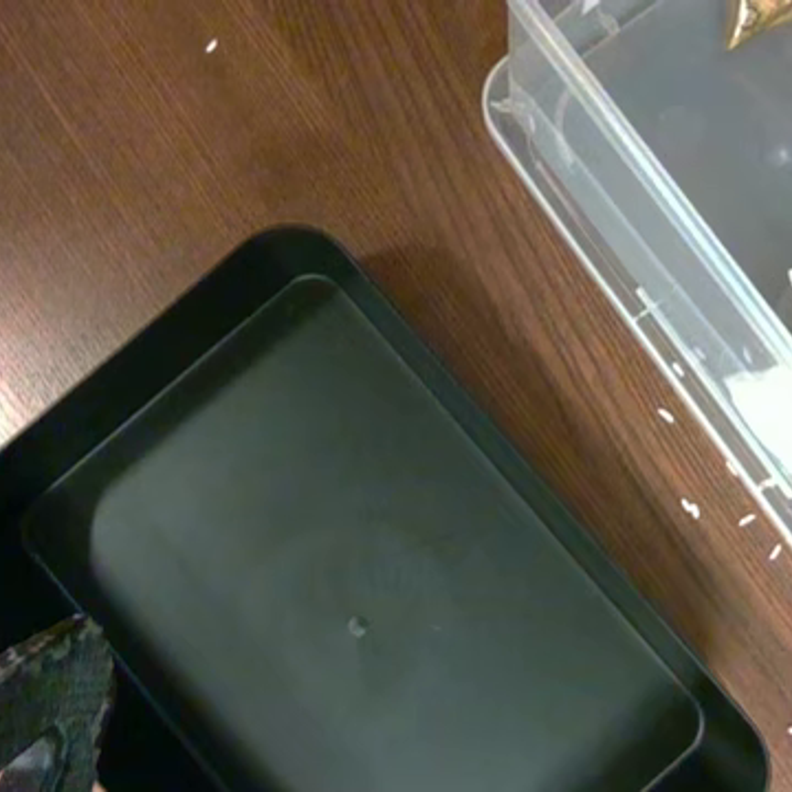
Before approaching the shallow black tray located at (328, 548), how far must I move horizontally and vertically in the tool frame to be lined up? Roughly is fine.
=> 6 centimetres to the left, 11 centimetres down.
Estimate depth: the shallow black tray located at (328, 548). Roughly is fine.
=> 29 centimetres.
